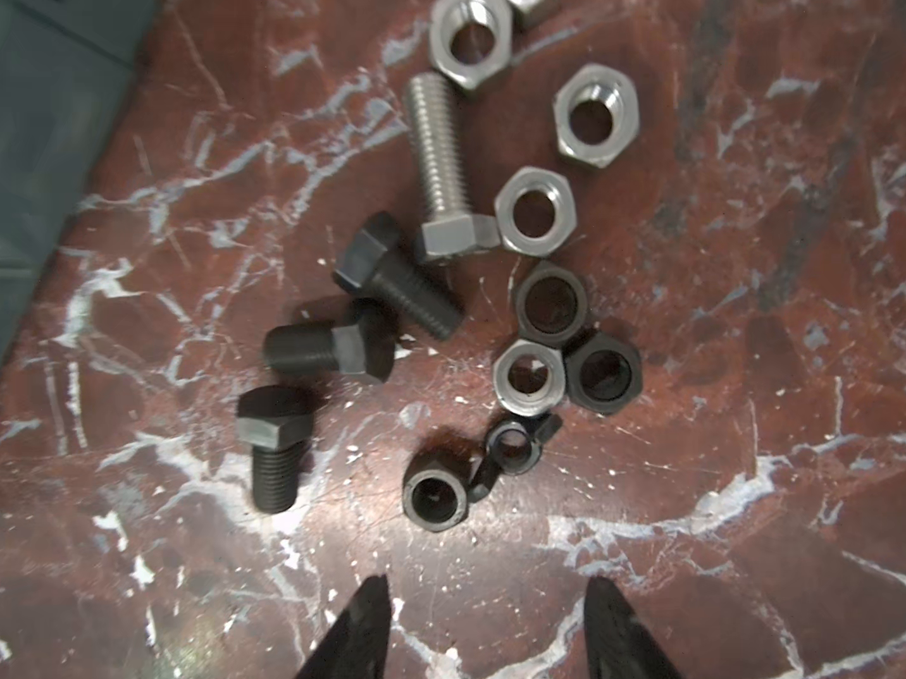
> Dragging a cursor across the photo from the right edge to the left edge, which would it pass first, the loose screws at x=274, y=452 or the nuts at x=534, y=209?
the nuts
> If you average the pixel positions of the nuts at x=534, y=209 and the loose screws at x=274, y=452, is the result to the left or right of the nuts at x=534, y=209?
left
